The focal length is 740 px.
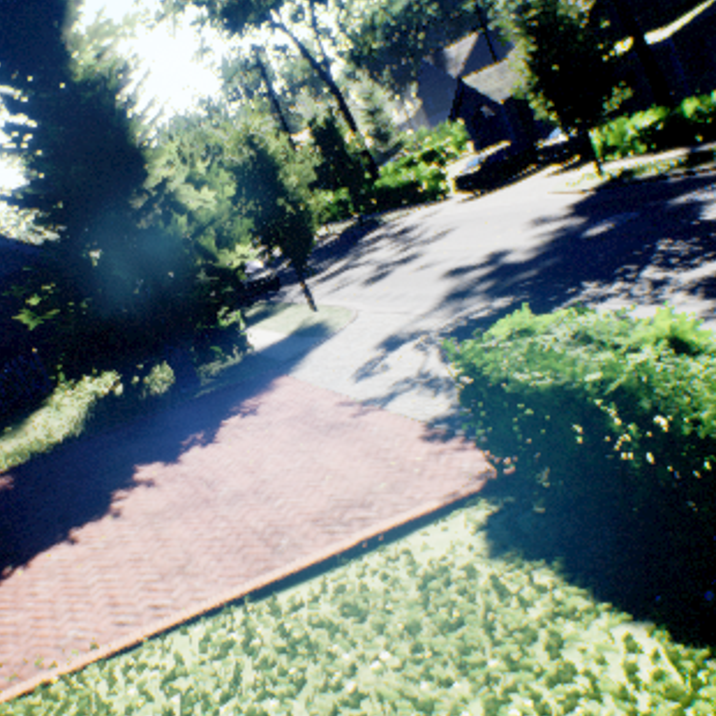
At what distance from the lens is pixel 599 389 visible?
7.03 m

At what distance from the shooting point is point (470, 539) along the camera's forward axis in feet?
27.1

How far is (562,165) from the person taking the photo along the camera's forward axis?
33041 millimetres

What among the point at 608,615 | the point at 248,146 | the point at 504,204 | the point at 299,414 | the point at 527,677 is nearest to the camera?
the point at 527,677

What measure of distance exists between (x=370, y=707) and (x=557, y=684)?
134 cm

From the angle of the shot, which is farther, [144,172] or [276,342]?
[276,342]

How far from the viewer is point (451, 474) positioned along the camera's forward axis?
9873mm

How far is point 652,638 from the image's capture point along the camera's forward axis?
6.06 m

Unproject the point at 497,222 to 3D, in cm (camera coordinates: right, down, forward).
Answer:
(444, -461, 2600)

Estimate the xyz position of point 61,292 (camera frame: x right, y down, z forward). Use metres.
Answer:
(-7.11, -1.58, 16.61)

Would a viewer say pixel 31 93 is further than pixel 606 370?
Yes

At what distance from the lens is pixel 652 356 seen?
6891 mm

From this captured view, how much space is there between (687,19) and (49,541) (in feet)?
103

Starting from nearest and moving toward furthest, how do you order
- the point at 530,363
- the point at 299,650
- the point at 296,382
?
1. the point at 299,650
2. the point at 530,363
3. the point at 296,382

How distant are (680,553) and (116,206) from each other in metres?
14.7

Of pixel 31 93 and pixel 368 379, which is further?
pixel 31 93

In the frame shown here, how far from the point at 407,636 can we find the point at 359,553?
199cm

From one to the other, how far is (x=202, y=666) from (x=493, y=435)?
390cm

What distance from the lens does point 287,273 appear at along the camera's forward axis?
3517 centimetres

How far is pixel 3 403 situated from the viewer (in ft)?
68.0

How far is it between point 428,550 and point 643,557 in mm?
2109

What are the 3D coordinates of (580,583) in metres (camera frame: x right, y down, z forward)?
(1.79, 1.87, 6.87)

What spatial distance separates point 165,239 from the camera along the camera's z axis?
16.2 meters
